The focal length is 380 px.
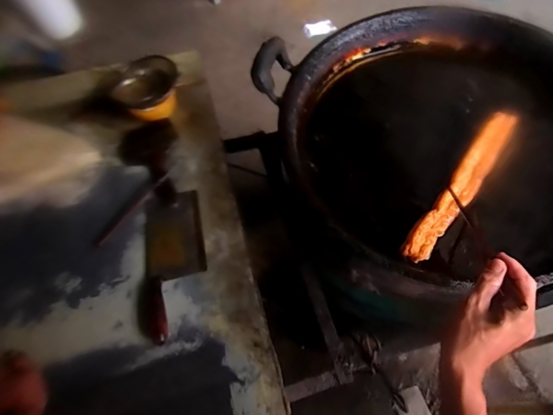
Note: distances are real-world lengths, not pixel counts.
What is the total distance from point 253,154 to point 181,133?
0.294 meters

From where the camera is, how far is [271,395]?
586 mm

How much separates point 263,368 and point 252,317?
8.2 centimetres

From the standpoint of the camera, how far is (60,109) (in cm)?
87.8

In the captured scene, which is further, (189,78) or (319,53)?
(189,78)

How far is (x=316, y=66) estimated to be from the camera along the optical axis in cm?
79.8

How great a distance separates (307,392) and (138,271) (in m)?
0.409

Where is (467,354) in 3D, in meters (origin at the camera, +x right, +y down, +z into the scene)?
(0.203, 0.156, 0.400)

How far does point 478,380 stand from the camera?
0.394 m

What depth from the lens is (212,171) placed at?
77.6 cm

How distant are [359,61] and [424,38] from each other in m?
0.163

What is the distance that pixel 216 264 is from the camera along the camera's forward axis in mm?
691

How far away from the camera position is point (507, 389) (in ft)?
3.722

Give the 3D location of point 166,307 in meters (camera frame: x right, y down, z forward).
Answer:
(-0.194, 0.176, 0.663)

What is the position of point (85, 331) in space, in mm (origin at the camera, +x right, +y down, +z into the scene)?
(-349, 227, 689)

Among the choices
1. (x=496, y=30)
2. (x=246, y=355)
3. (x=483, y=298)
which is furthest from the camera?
(x=496, y=30)

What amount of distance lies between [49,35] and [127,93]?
1914 mm

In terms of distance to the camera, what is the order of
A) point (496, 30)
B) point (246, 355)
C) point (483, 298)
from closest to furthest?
point (483, 298)
point (246, 355)
point (496, 30)

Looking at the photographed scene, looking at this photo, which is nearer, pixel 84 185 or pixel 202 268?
pixel 202 268

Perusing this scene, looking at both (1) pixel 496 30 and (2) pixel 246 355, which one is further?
(1) pixel 496 30

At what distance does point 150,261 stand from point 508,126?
71.7 centimetres

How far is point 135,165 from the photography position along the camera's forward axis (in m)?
0.818

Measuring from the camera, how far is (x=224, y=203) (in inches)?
28.73
